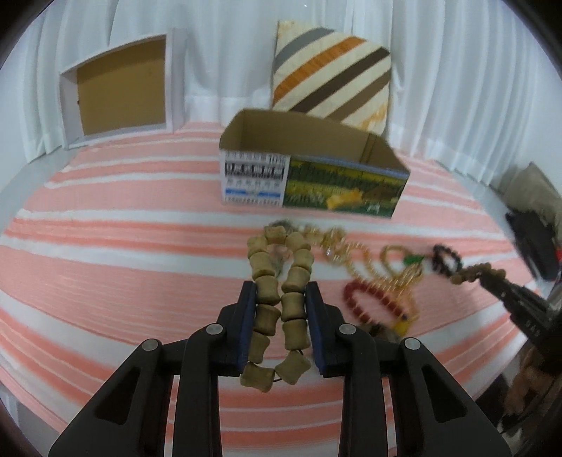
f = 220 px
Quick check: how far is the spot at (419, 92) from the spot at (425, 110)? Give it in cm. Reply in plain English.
About 6.5 centimetres.

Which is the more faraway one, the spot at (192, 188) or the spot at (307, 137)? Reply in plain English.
The spot at (307, 137) is further.

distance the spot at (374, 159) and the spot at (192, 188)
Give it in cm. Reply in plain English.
It comes to 34.9 centimetres.

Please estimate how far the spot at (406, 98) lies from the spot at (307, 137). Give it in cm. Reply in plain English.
47.5 centimetres

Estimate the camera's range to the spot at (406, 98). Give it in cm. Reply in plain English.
It's 54.1 centimetres away.

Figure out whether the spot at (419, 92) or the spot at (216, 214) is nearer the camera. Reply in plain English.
It's the spot at (216, 214).

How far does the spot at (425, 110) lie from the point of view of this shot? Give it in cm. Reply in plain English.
About 52.7 centimetres.

